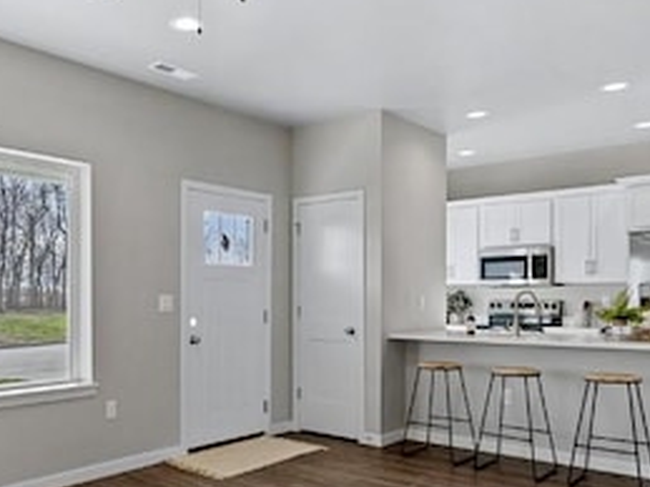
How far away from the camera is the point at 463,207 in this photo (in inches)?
332

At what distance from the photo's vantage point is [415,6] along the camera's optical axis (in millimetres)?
3834

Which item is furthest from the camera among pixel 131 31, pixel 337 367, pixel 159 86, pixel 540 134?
pixel 540 134

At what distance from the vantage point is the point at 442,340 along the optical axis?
5.62m

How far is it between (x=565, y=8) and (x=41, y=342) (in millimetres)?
3714

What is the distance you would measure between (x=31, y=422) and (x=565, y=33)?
13.4 ft

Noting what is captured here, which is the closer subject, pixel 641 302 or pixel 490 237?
pixel 641 302

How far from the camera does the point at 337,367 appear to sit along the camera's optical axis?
5.84 m

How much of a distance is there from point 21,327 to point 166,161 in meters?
1.69

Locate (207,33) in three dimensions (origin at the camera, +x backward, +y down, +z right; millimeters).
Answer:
(-4022, -1249, -748)

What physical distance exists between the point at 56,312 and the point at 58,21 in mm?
1843

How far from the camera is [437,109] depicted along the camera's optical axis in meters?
5.91

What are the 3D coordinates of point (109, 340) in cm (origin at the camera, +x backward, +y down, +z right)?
(-442, 69, -155)

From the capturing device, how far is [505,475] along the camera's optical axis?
4.81m

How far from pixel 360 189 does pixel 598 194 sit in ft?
9.99

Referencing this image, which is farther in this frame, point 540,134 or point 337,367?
point 540,134

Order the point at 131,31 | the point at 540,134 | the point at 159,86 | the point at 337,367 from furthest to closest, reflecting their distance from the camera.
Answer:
the point at 540,134 → the point at 337,367 → the point at 159,86 → the point at 131,31

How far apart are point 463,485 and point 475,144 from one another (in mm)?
4044

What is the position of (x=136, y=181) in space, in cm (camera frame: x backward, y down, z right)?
(-472, -44, -141)

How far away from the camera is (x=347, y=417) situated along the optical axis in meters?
5.74

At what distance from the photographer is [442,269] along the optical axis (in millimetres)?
6677

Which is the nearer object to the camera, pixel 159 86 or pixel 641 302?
pixel 159 86

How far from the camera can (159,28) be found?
387 cm
